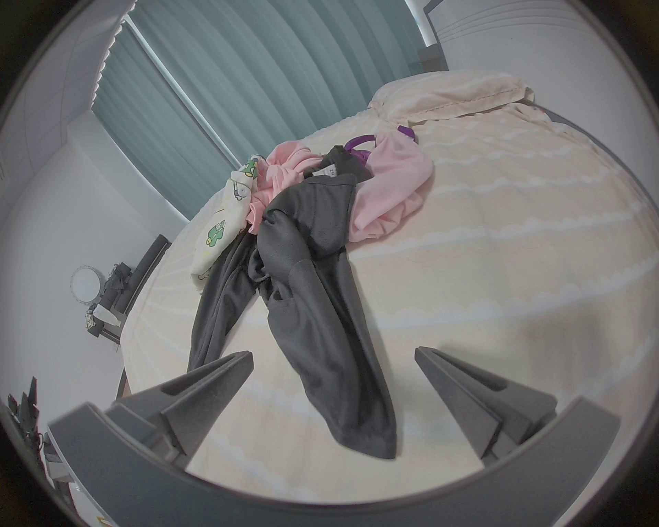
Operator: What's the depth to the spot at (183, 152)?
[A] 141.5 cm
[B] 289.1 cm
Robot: [A]
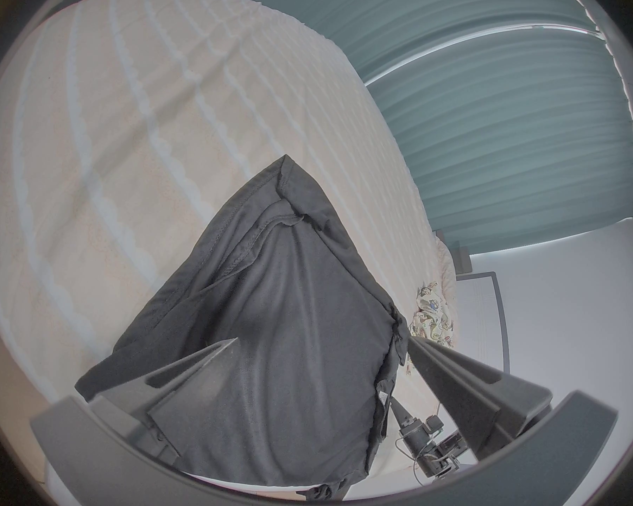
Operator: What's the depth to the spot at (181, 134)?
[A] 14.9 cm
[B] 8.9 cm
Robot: [A]
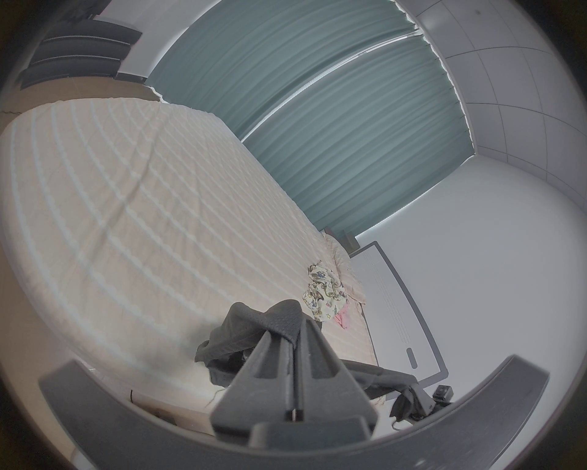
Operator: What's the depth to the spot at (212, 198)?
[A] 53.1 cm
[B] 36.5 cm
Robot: [A]
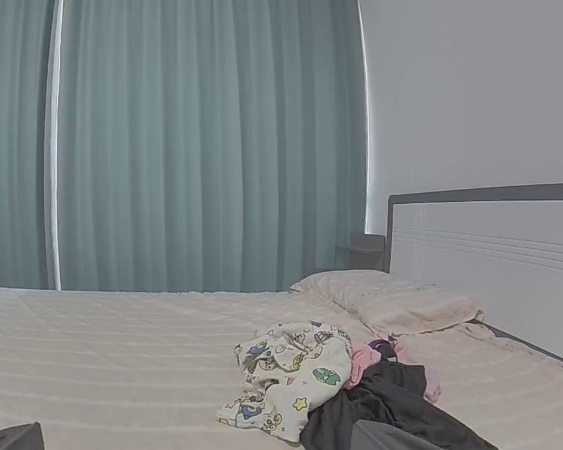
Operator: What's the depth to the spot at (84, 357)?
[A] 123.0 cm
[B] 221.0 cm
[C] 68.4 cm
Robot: [C]
